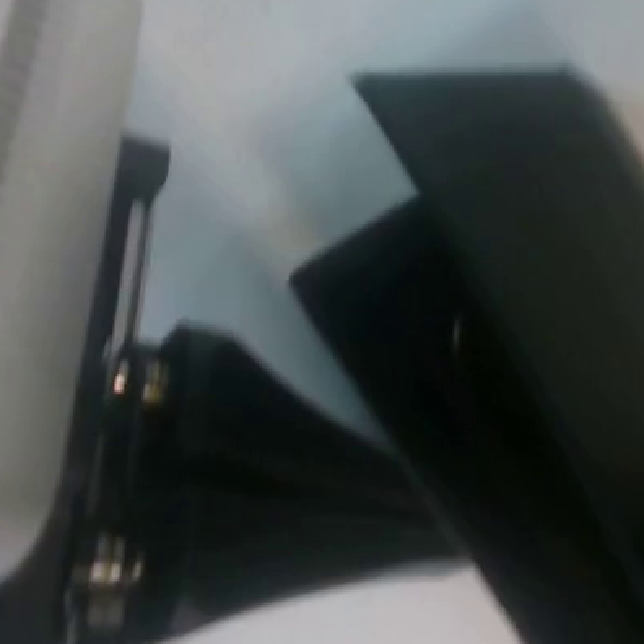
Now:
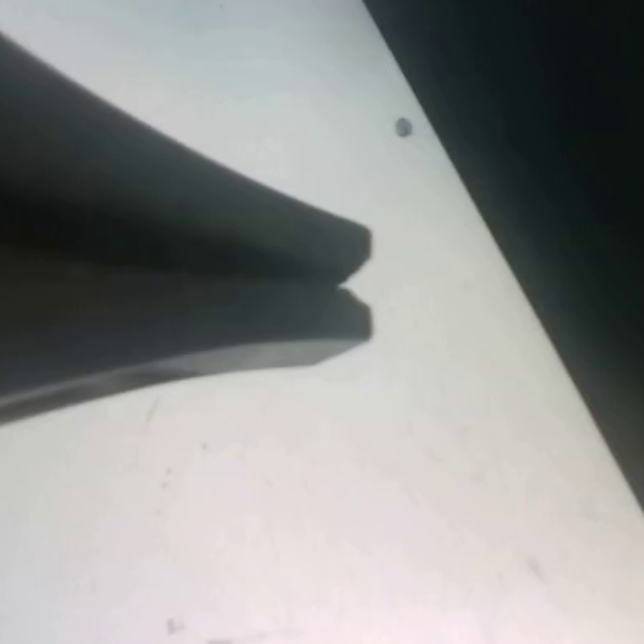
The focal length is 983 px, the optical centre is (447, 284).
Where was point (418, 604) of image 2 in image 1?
out of view
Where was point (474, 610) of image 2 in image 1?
out of view
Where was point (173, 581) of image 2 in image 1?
out of view
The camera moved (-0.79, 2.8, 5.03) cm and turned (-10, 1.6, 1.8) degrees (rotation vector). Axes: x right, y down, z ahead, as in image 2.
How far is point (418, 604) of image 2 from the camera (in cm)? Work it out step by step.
In image 1: out of view, so can't triangulate
Depth by eye ≈ 21.5 cm
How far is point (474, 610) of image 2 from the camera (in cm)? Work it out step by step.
In image 1: out of view, so can't triangulate
Depth by eye ≈ 21.2 cm
